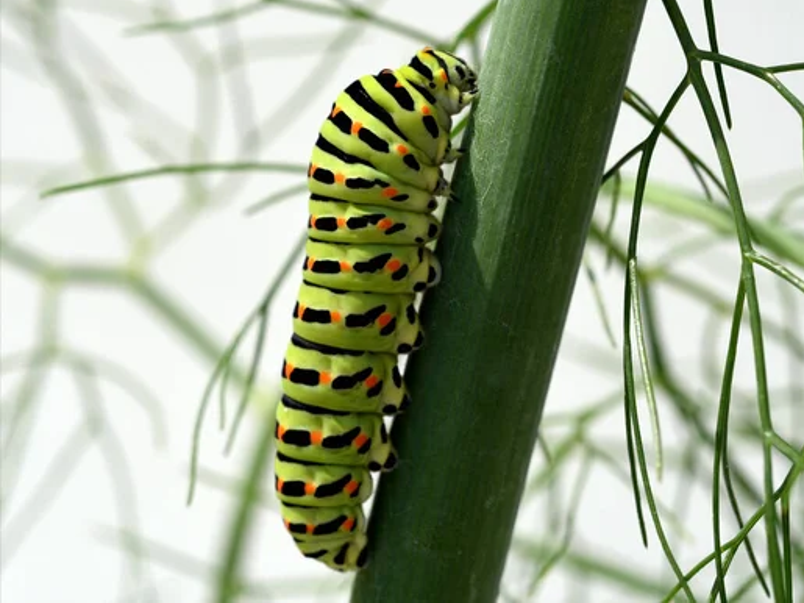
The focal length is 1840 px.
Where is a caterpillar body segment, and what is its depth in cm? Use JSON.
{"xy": [359, 292], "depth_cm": 14.1}
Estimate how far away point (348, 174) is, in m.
0.141
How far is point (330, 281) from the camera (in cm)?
14.2
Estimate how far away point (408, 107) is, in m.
0.141
